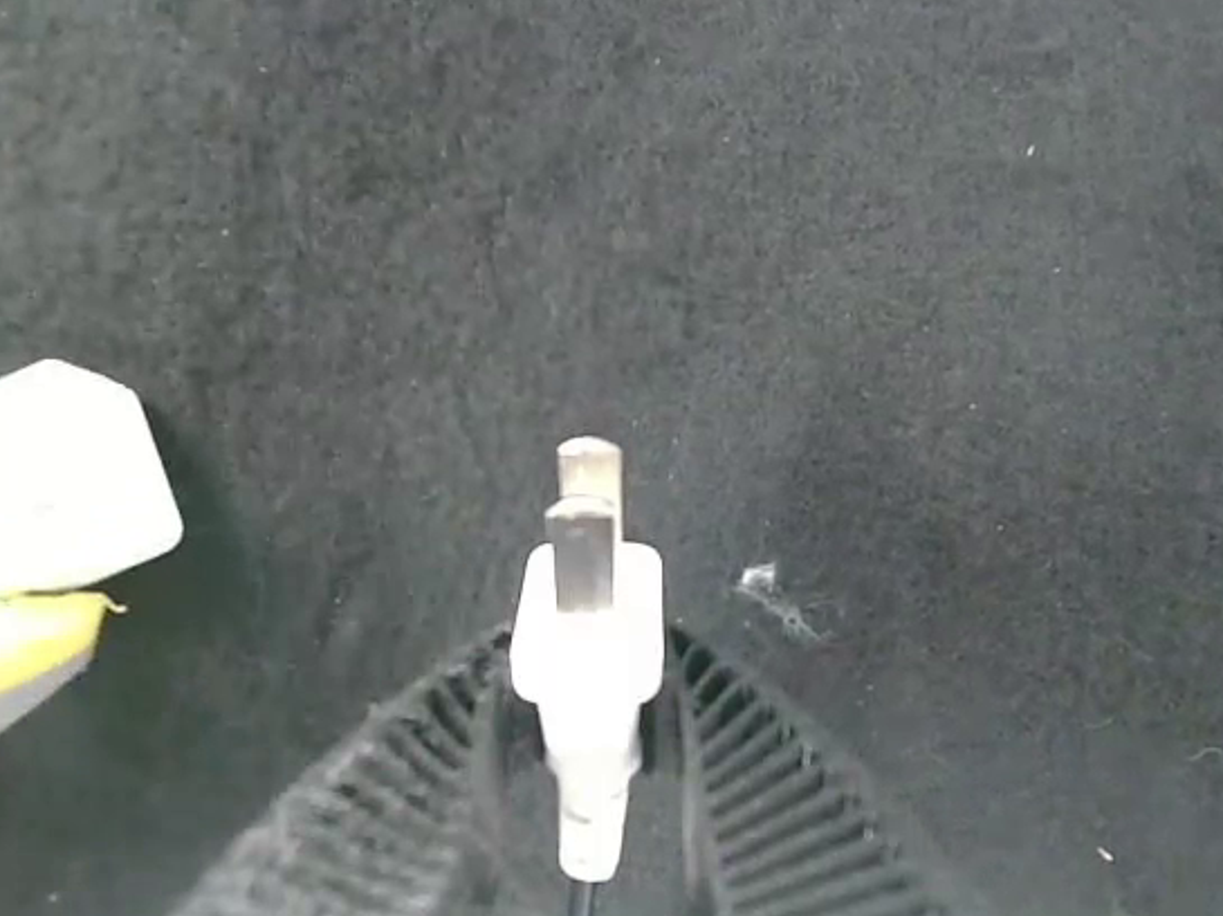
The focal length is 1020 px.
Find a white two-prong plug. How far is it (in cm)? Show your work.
Location: (586, 649)
Opposite edges: (513, 649), (660, 670)
Size in pixels = √((660 - 513)² + (670 - 649)²) = 148 px
Physical size ≈ 1.7 cm
Depth = focal length × physical size / size in pixels = 1020 × 1.7 / 148 = 11.7 cm
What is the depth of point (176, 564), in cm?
17.1
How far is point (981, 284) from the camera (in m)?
0.18
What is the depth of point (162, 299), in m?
0.17
